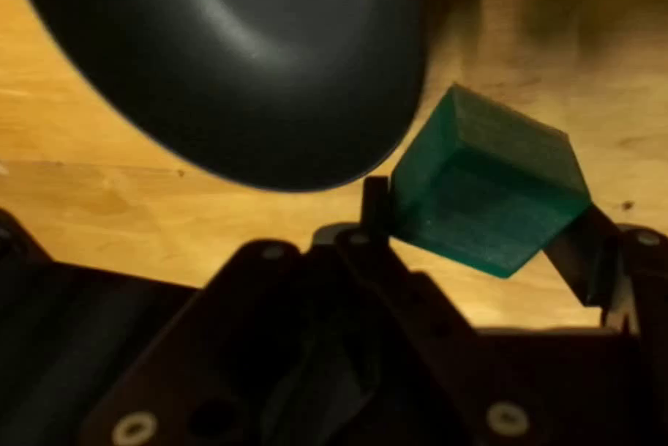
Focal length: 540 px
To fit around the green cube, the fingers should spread 0.048 m.
